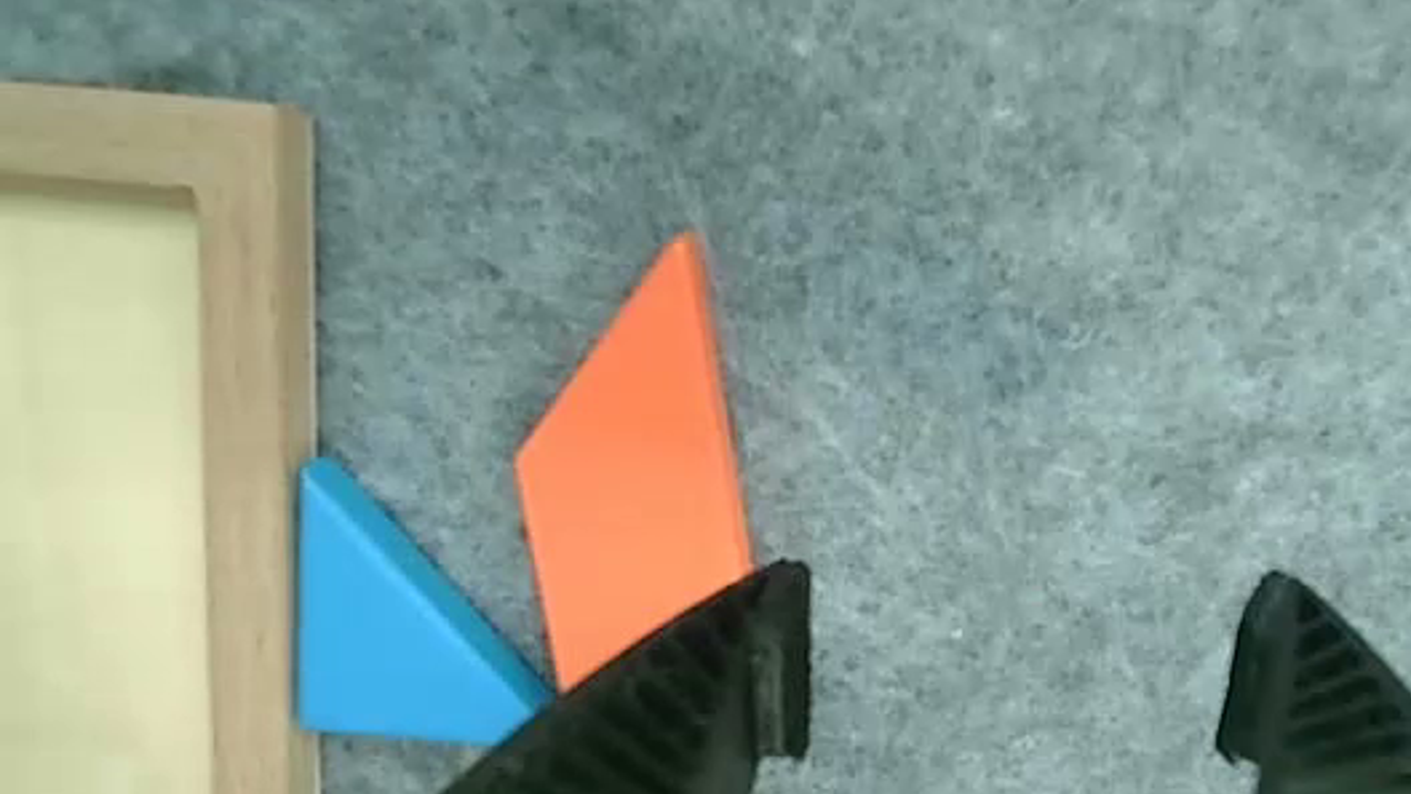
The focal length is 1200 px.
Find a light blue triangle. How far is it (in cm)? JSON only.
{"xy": [386, 626], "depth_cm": 15.0}
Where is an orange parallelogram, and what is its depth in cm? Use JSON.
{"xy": [634, 479], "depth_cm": 14.7}
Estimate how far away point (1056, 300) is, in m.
0.15
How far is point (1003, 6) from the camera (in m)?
0.14
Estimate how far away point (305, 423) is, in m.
0.15
